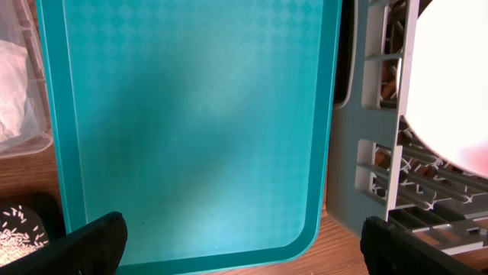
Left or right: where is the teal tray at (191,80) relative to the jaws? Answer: left
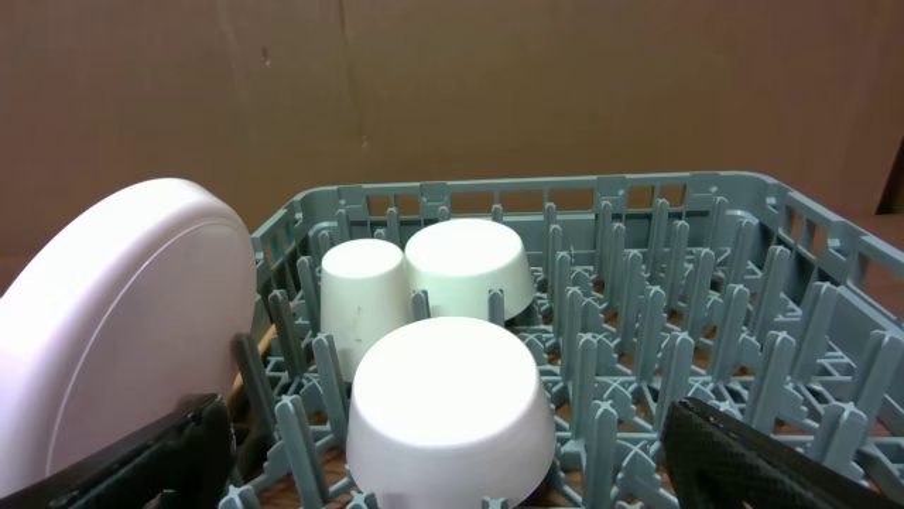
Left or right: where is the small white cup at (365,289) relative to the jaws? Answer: left
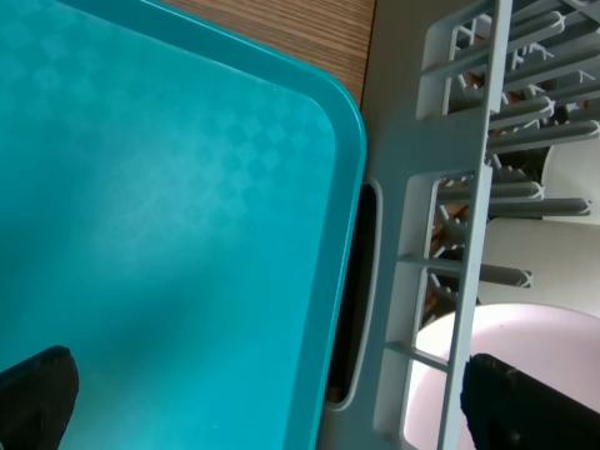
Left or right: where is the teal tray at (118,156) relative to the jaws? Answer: left
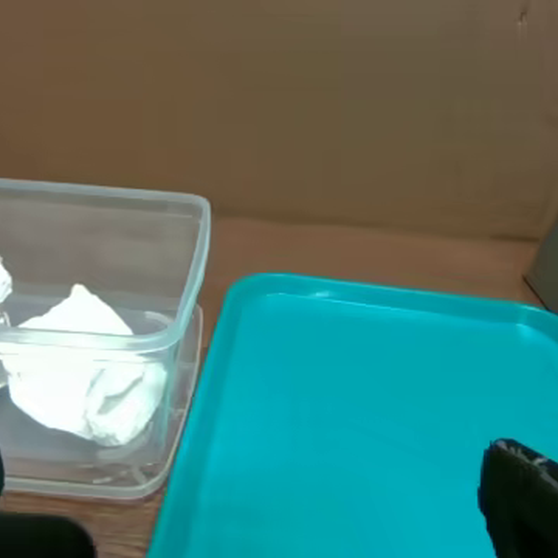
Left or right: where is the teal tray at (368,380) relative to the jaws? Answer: right
